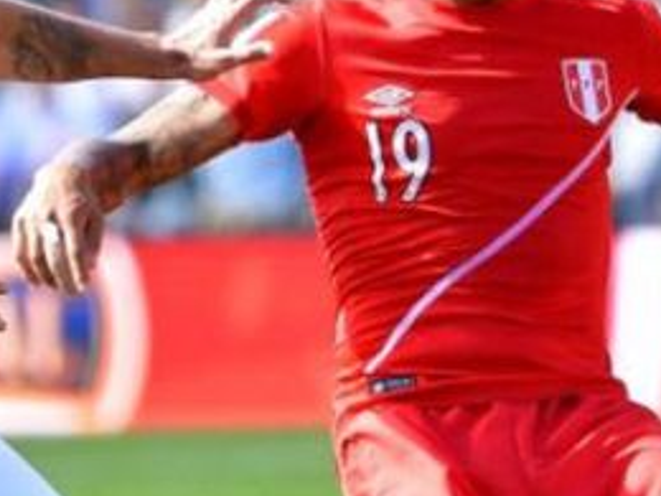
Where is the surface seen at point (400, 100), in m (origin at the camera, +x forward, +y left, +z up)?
(16.97, -0.15, 0.32)

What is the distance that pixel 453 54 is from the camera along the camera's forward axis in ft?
55.9

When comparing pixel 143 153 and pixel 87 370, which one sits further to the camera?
pixel 87 370

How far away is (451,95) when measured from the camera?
668 inches

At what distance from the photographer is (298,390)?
49963 millimetres

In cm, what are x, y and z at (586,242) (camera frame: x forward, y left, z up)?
(1716, -57, 1)

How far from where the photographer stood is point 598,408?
16.9 metres

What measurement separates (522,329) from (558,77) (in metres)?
0.57

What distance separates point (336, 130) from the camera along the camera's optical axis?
674 inches

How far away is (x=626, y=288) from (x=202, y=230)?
3.01 metres

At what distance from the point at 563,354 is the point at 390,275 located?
434 mm

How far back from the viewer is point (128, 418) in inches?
1981

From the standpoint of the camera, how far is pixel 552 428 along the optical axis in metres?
16.8

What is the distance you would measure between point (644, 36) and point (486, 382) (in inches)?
35.9

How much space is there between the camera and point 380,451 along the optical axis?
55.3ft

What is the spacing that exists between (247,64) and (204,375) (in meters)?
33.3

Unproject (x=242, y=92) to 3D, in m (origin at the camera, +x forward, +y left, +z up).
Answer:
(16.93, 0.19, 0.34)

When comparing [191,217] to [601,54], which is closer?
[601,54]

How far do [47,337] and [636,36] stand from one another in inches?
1307

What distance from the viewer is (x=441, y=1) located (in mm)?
17193
